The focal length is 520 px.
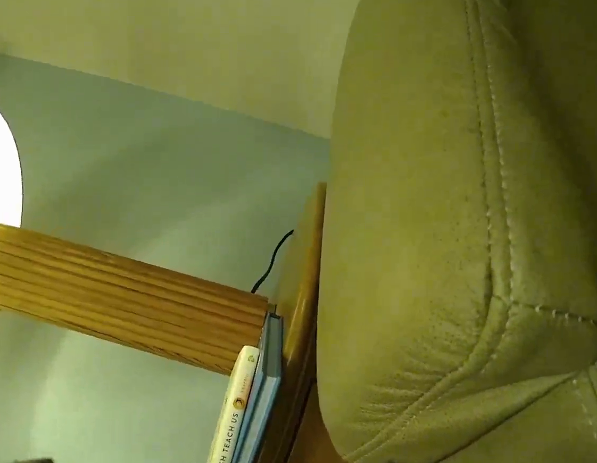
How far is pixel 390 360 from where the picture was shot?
0.203 metres

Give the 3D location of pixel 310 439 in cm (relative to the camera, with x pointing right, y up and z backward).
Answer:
(1.6, -19.1, -46.7)

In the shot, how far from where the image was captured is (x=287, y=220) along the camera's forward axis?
4.275 ft

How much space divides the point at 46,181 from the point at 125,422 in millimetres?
641

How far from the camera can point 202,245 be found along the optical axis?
120.5 centimetres

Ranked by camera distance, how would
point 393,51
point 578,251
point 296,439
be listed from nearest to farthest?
point 578,251, point 393,51, point 296,439

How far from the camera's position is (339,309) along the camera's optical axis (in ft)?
0.889

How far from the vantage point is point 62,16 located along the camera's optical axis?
4.325ft

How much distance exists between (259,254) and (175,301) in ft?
1.887

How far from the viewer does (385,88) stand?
0.281m

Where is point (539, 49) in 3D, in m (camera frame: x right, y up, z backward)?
(0.118, 0.090, -0.267)

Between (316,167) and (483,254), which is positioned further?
(316,167)

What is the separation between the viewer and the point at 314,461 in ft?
1.538

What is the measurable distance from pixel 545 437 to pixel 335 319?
0.402 feet

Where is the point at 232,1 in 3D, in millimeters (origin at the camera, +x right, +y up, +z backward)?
(-143, 529, -1229)

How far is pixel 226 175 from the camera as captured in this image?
4.415 feet

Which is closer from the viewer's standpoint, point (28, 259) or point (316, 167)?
point (28, 259)

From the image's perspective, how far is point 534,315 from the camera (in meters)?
0.157

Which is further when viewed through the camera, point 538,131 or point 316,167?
point 316,167

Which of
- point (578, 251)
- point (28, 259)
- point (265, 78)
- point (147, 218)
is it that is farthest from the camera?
point (265, 78)

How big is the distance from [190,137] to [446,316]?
129.8 cm

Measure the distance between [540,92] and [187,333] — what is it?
20.28 inches

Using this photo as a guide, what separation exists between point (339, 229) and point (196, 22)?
3.698ft
